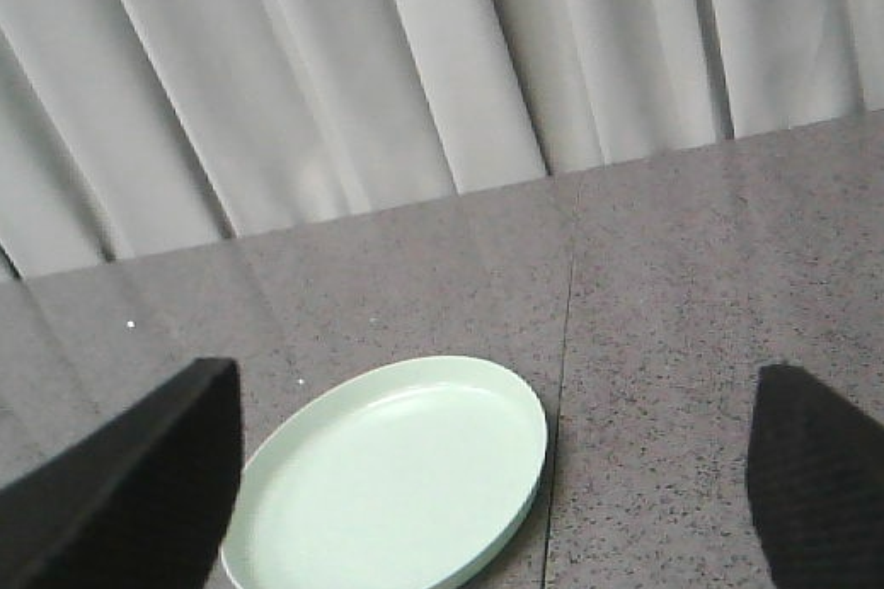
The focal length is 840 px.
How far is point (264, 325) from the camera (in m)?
0.687
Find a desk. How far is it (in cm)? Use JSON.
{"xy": [845, 223], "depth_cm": 58.6}
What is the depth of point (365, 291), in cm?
68.9
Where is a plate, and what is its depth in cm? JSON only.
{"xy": [384, 492], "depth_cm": 47.2}
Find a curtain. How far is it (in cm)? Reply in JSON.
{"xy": [470, 16], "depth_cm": 72.6}
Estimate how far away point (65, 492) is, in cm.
8.0
